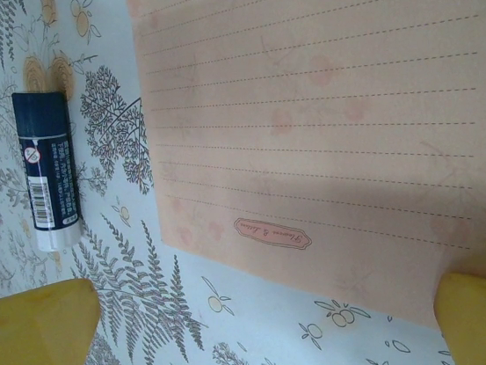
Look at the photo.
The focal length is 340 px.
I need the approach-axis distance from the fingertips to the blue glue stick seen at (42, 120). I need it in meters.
0.117m
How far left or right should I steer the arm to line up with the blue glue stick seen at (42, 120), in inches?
5.0in to the left
